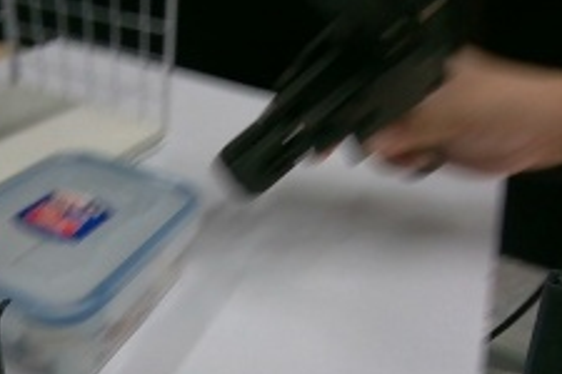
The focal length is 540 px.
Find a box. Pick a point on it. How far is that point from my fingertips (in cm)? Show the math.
Where the fingertips would meet: at (258, 305), depth ≈ 11.4 cm
Box: at (81, 228), depth ≈ 24.3 cm
Ahead = object depth - fingertip depth = 24.3 - 11.4 = 12.9 cm
Right of the fingertips ≈ -6.8 cm
Down from the fingertips ≈ -2.6 cm
Total distance = √(ahead² + right² + down²) = √(12.9² + (-6.8)² + (-2.6)²) = 14.8 cm
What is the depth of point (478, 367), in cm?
27.4
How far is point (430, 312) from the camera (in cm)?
30.6
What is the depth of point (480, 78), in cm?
29.8
